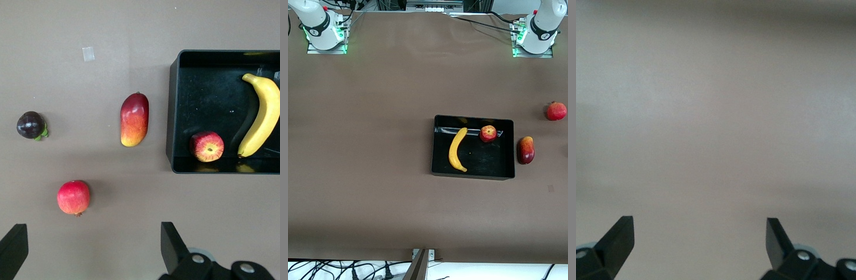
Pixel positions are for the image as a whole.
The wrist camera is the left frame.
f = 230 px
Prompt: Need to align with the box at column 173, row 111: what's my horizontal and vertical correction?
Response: The move is 138 millimeters right and 98 millimeters up.

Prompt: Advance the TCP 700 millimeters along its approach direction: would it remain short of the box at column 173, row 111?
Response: No

